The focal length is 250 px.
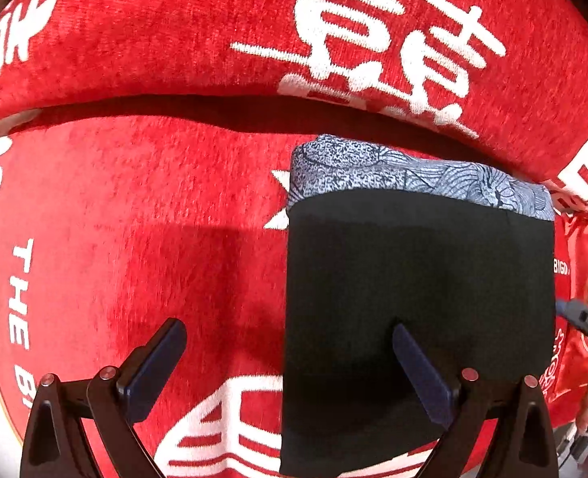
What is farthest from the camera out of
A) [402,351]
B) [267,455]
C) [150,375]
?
[267,455]

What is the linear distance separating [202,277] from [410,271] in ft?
0.56

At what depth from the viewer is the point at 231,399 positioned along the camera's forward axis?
0.21m

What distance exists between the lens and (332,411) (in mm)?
112

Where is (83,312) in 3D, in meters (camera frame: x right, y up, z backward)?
(-0.192, -0.065, -0.158)

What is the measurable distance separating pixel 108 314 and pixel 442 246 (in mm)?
269

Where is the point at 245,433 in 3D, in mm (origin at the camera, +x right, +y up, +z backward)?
(-50, -204, -199)

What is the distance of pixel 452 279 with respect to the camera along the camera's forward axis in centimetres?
13.4

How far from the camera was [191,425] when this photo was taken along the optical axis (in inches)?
6.91

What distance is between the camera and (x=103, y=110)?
0.603ft

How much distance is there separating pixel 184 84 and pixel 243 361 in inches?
10.11

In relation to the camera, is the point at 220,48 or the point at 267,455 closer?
the point at 220,48

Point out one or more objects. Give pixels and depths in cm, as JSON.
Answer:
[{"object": "black pants", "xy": [416, 296], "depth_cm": 13.1}, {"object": "red sofa seat", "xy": [166, 235], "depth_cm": 20.0}, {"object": "red backrest cushion", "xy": [206, 46], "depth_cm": 13.1}, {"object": "grey patterned waistband", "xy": [408, 171], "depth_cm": 15.0}]

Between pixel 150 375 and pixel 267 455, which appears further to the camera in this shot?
pixel 267 455

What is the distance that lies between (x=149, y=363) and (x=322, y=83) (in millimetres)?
207

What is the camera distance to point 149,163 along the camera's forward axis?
0.663ft

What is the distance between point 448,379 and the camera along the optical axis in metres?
0.06

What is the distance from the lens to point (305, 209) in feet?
0.51
